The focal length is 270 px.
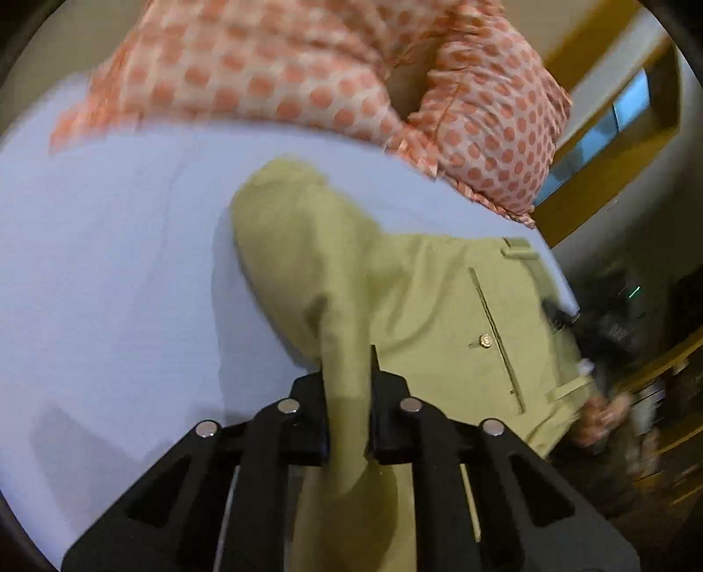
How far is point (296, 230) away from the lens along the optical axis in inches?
5.05

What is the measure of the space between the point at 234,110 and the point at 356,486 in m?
0.32

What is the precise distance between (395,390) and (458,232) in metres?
0.30

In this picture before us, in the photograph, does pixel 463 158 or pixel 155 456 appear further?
pixel 463 158

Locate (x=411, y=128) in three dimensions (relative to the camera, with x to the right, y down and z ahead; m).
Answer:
(0.111, -0.287, 0.412)

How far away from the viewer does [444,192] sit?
1.279 ft

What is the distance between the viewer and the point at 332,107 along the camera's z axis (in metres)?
0.27

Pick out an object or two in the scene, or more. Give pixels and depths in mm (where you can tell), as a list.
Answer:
- orange polka-dot cover (308, 75): 238 mm
- olive-green pants (422, 299): 188 mm
- white bed sheet (110, 264)

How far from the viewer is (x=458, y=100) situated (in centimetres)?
36.4

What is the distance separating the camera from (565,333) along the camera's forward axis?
239 mm

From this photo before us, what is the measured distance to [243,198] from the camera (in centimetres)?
15.5

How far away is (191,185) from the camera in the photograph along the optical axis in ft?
0.56

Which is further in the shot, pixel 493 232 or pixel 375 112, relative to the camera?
pixel 493 232

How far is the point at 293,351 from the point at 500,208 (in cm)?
54.5

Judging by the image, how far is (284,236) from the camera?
13.1 cm

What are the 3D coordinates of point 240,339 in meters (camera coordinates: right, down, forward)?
(-0.060, 0.027, 0.138)

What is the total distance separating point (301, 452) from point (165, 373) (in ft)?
0.29

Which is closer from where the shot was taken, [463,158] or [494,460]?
[494,460]
